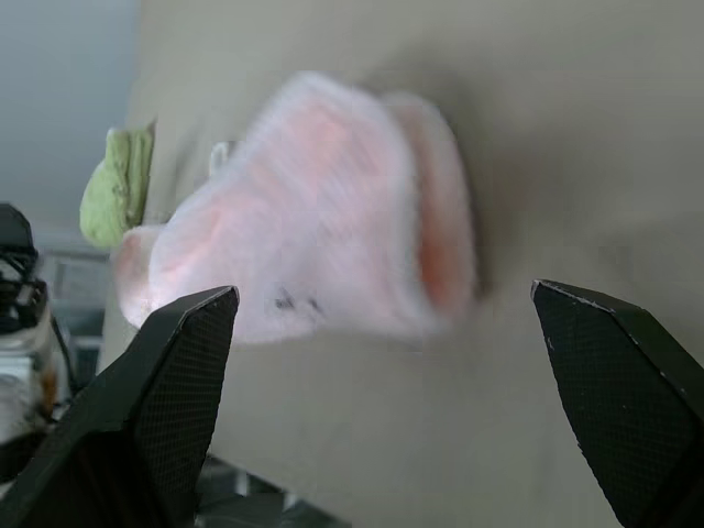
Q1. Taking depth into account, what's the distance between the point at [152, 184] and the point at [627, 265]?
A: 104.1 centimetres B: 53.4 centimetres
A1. B: 53.4 centimetres

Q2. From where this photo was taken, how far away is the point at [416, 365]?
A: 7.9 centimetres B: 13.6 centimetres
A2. B: 13.6 centimetres

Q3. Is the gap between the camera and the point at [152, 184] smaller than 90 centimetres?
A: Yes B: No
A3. A: Yes

